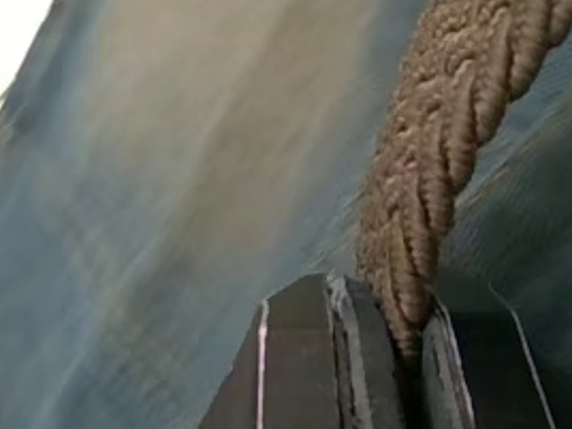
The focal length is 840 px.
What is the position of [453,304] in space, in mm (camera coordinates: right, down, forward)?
(15, 8, 76)

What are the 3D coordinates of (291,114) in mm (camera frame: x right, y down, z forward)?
(1, -21, 173)

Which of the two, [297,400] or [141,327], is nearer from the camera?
[297,400]

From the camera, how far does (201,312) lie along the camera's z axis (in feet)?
0.577

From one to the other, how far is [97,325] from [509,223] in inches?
5.36

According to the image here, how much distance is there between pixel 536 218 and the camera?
0.335ft

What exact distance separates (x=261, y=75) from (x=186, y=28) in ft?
0.169

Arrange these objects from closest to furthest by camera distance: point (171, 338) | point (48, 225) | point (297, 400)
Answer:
point (297, 400) < point (171, 338) < point (48, 225)

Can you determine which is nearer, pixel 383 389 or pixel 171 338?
pixel 383 389

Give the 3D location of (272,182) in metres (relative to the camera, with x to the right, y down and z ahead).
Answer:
(-0.003, -0.007, 0.171)

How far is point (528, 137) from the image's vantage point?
107 mm

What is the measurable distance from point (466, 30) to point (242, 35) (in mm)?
132

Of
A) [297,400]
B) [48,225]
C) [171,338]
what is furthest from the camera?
[48,225]

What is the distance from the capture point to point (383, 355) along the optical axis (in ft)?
0.238

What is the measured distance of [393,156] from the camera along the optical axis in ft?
0.265

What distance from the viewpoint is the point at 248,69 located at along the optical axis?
19.3 cm

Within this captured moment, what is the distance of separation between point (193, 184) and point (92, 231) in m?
0.053

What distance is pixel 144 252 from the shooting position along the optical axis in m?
0.206

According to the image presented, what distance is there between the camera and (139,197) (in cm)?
21.9

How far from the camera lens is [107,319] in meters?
0.210

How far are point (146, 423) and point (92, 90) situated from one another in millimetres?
133

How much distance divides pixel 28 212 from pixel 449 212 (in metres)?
0.237

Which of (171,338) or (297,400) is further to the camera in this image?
(171,338)
